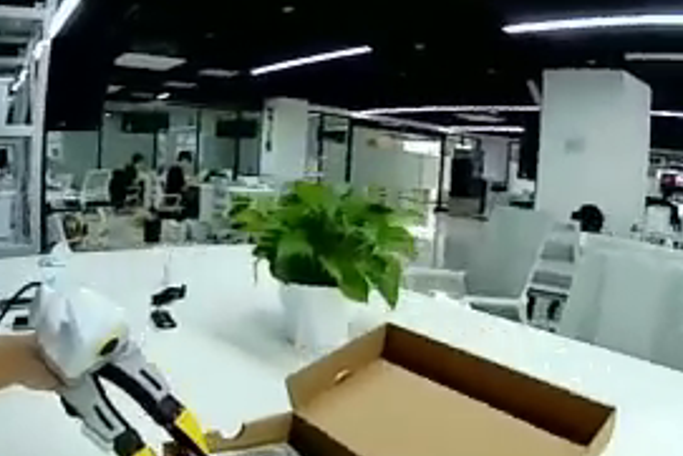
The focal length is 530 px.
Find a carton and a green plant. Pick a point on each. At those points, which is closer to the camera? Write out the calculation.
Carton: at (407, 421), depth: about 51.7 cm
Green plant: at (318, 238), depth: about 97.0 cm
Compare the depths: 51.7 < 97.0
Closer: carton
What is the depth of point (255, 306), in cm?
132.9
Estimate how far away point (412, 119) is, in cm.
546.2
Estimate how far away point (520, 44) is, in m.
4.560
